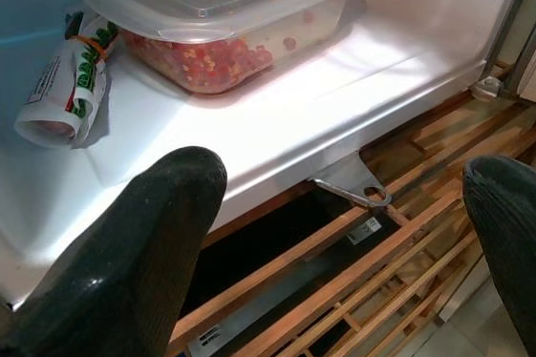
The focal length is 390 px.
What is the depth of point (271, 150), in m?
0.235
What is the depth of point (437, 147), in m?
0.323
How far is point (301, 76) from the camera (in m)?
0.297
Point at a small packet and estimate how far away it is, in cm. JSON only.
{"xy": [58, 114], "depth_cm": 20.3}
